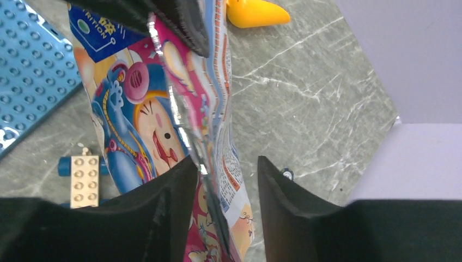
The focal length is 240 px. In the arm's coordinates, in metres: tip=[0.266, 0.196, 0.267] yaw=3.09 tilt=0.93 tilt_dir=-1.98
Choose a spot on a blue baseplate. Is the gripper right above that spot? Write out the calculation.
Blue baseplate: at (41, 81)
Where the gripper would land: (165, 138)
Error right in the image ≈ -0.157 m
Error up in the image ≈ 0.077 m
Image right, in the arm's axes = (cos(yaw), sin(yaw)) = (cos(3.09), sin(3.09)) = (-0.999, 0.052)
Image up, in the arm's axes = (-sin(yaw), cos(yaw)) = (-0.052, -0.999)
Move = error right × image right + error up × image up = -0.157 × (-0.999, 0.052) + 0.077 × (-0.052, -0.999) = (0.153, -0.085) m
Goal = tip + move = (0.266, 0.196) + (0.153, -0.085) = (0.419, 0.111) m
Distance to move = √(0.153² + (-0.085)²) = 0.175 m
Lined up (within 0.02 m)? 0.175 ≥ 0.02, so no
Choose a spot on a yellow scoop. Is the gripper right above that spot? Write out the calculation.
Yellow scoop: at (250, 13)
Where the gripper would land: (165, 138)
Error right in the image ≈ 0.132 m
Error up in the image ≈ 0.208 m
Image right, in the arm's axes = (cos(yaw), sin(yaw)) = (cos(3.09), sin(3.09)) = (-0.999, 0.052)
Image up, in the arm's axes = (-sin(yaw), cos(yaw)) = (-0.052, -0.999)
Move = error right × image right + error up × image up = 0.132 × (-0.999, 0.052) + 0.208 × (-0.052, -0.999) = (-0.143, -0.201) m
Goal = tip + move = (0.266, 0.196) + (-0.143, -0.201) = (0.123, -0.005) m
Distance to move = √((-0.143)² + (-0.201)²) = 0.247 m
Lined up (within 0.02 m)? 0.247 ≥ 0.02, so no
